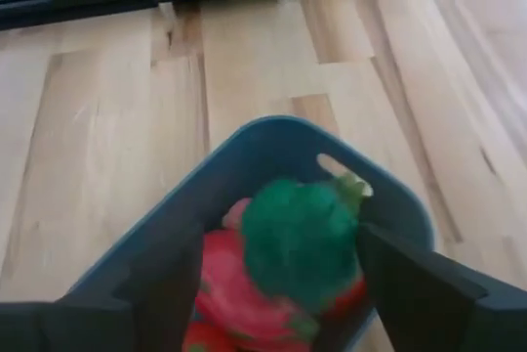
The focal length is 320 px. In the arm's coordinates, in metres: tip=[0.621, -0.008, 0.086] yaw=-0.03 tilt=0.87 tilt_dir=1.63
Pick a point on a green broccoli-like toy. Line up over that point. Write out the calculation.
Green broccoli-like toy: pixel (298, 240)
Where the gripper would land: (286, 239)
Gap right in the image ≈ 0.004 m
Gap up in the image ≈ -0.001 m
Image right, in the arm's axes = (cos(yaw), sin(yaw)) = (cos(-0.03), sin(-0.03)) = (1.000, -0.030)
Image up, in the arm's axes = (-sin(yaw), cos(yaw)) = (0.030, 1.000)
Move = gap right × image right + gap up × image up = 0.004 × (1.000, -0.030) + (-0.001) × (0.030, 1.000) = (0.004, -0.001) m
New position = tip + move = (0.621, -0.008) + (0.004, -0.001) = (0.625, -0.009) m
Distance to move = √(0.004² + (-0.001)²) = 0.004 m
Already lined up (within 0.02 m)? 0.004 < 0.02, so yes
